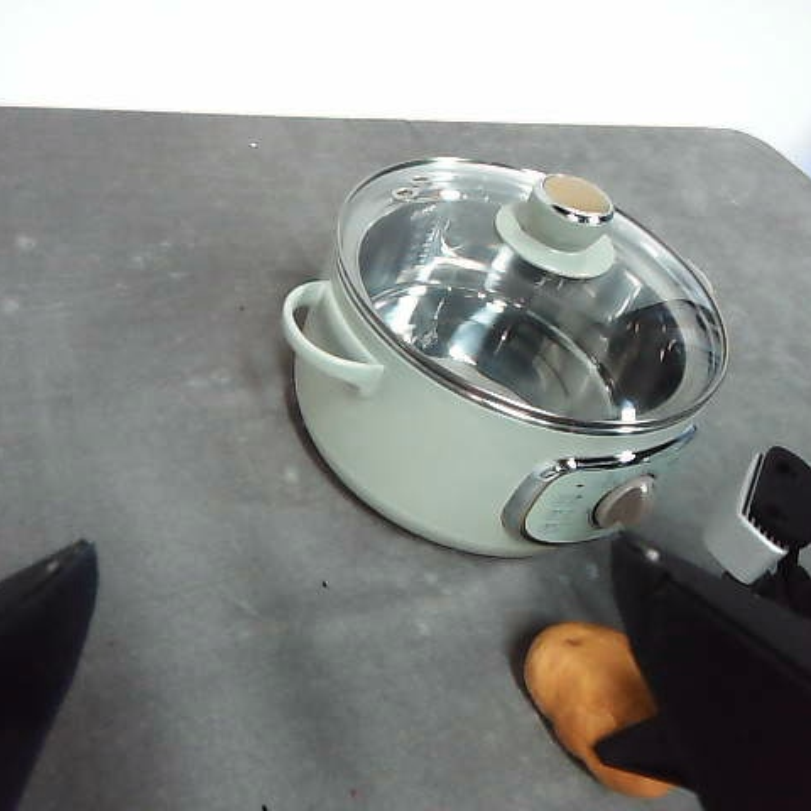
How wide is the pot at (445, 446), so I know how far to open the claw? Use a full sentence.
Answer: Edge to edge, the pot at (445, 446) spans 0.211 metres.
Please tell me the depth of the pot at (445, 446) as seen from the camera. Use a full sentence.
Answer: The pot at (445, 446) has a depth from the camera of 0.397 metres.
